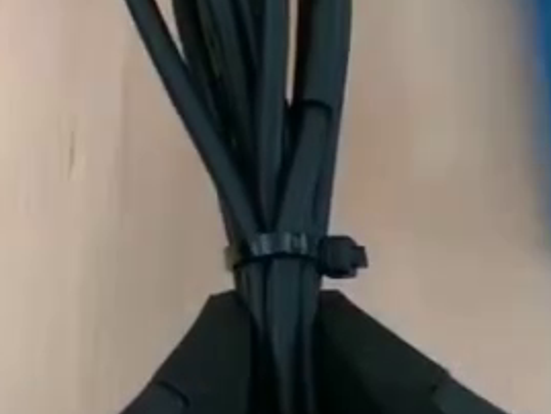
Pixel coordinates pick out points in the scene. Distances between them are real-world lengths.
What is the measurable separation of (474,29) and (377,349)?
0.590 feet

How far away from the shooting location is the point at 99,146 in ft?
0.64

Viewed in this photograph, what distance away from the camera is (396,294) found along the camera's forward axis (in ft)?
0.63

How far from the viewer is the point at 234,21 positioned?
4.25 inches

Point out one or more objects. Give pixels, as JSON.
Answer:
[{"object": "zip tie", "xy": [341, 257]}]

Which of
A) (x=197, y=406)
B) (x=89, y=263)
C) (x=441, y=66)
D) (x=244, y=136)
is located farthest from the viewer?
(x=441, y=66)

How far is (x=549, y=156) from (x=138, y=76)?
0.13 metres

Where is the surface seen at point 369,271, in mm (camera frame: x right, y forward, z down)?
(26, 192, 18)

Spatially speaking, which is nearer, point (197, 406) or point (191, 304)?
point (197, 406)

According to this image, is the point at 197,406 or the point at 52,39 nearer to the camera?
the point at 197,406

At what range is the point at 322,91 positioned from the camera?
10.7cm

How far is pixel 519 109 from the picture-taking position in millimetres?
225

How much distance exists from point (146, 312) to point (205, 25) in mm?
91

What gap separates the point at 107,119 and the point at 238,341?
0.13 m

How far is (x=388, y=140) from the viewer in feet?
0.70

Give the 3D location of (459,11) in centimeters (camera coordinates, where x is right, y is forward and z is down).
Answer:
(6.4, 24.0, -6.8)

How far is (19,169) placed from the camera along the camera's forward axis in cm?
18.8

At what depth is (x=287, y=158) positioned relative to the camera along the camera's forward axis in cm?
10.2
